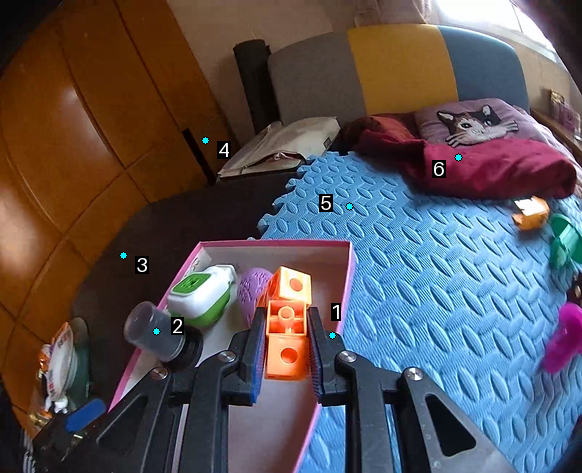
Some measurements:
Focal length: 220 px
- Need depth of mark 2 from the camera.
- Around 15.8 centimetres
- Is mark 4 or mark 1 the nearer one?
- Mark 1
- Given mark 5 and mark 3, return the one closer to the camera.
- Mark 5
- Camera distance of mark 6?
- Around 21.0 centimetres
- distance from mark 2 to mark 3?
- Around 49.1 centimetres
